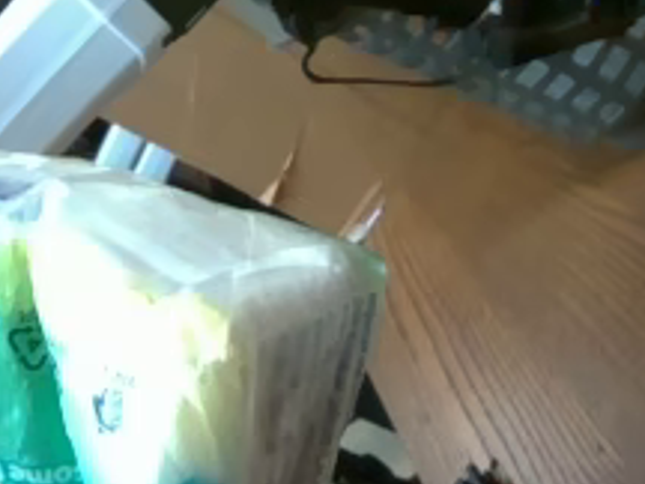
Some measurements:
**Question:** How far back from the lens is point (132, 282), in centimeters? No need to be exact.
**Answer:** 9 cm.

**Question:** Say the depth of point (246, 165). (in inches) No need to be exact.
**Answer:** 40 in.

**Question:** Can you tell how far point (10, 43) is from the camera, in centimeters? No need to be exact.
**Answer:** 37 cm.

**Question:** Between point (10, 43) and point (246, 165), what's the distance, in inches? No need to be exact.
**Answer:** 26 in.

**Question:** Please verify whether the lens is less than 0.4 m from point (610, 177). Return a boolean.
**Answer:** False

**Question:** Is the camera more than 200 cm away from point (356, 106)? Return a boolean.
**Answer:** False

